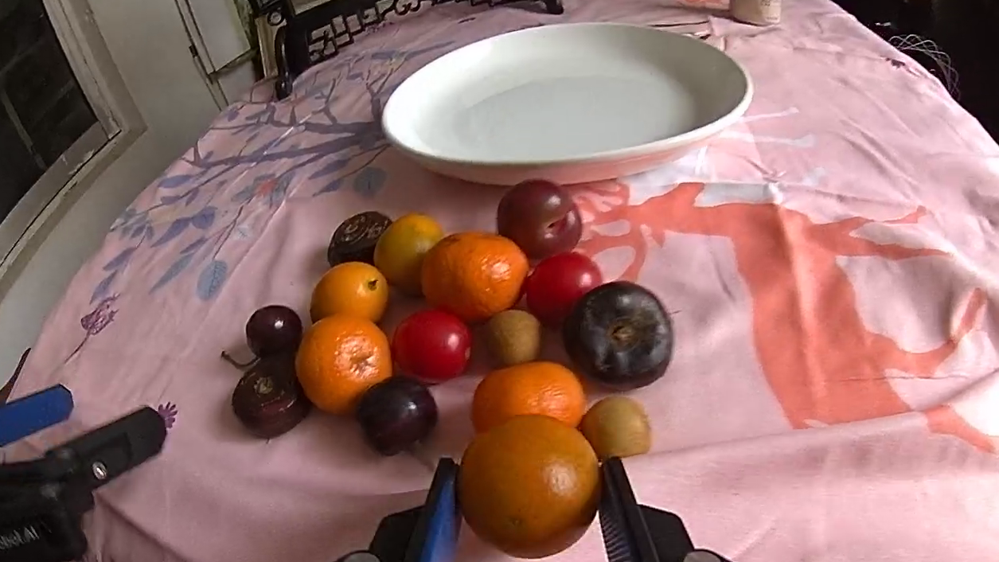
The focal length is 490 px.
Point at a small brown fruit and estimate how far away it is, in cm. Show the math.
Pixel: (511, 333)
Edge pixels: (486, 342), (541, 331)
Size in the image = √((541 − 486)² + (342 − 331)²) = 56 px
True size ≈ 2.1 cm
Distance = focal length × true size ÷ size in the image = 490 × 2.1 ÷ 56 = 18.4 cm
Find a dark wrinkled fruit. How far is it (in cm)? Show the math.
Pixel: (618, 333)
Edge pixels: (571, 310), (670, 359)
Size in the image = √((670 − 571)² + (359 − 310)²) = 110 px
True size ≈ 4.1 cm
Distance = focal length × true size ÷ size in the image = 490 × 4.1 ÷ 110 = 18.3 cm
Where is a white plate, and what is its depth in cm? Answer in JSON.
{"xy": [569, 103], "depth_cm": 32.4}
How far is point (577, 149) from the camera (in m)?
0.282
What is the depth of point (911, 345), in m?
0.167
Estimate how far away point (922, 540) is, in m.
0.118
